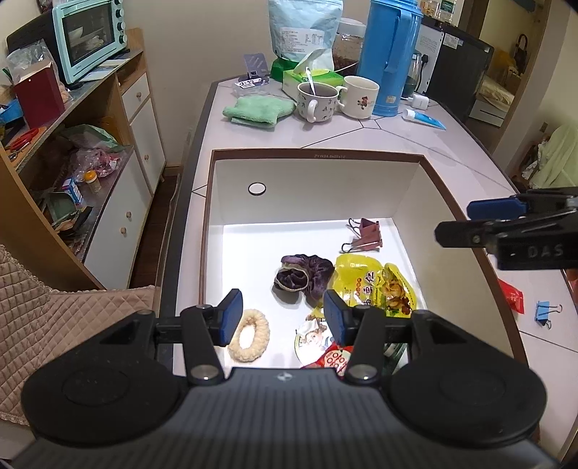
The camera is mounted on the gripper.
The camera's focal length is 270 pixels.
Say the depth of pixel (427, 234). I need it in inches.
I'd estimate 11.3 inches.

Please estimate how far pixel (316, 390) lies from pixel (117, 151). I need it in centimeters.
Somewhere around 109.4 centimeters.

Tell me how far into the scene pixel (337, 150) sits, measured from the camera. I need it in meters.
The depth is 0.273 meters.

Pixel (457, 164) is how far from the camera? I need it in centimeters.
Approximately 50.7 centimeters.

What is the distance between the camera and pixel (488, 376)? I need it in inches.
It's 1.8 inches away.

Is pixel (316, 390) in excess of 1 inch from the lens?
yep

